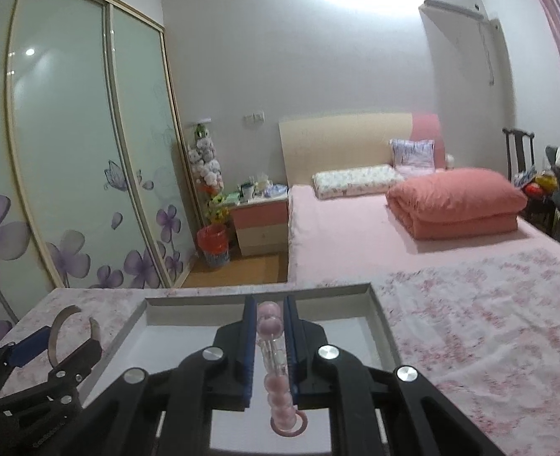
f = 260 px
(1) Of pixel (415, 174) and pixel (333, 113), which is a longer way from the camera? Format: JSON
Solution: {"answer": "pixel (333, 113)"}
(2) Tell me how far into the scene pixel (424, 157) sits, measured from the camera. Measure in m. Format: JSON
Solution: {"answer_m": 1.86}
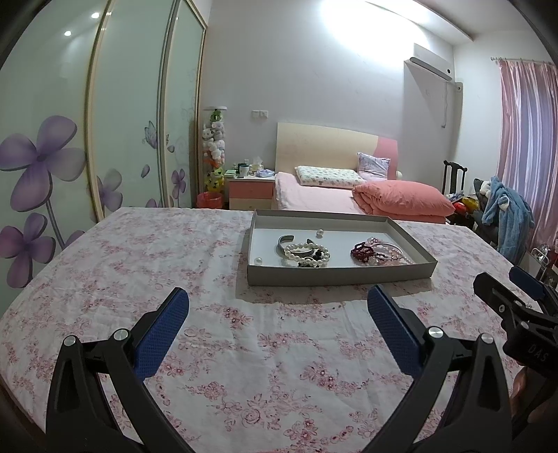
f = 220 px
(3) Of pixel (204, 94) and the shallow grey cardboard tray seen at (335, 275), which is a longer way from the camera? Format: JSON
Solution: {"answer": "pixel (204, 94)"}
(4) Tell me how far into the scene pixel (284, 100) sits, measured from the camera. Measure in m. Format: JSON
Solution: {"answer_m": 2.03}
